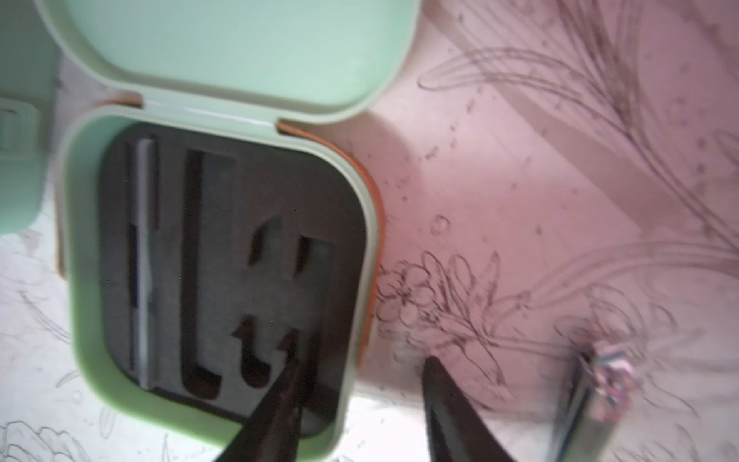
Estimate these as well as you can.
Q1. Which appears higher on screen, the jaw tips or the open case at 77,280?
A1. the open case at 77,280

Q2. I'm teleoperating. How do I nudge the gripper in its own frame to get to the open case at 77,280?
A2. left by 104 mm, up by 30 mm and forward by 12 mm

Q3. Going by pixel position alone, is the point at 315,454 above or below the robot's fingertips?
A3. below

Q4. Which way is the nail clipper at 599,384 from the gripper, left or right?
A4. right

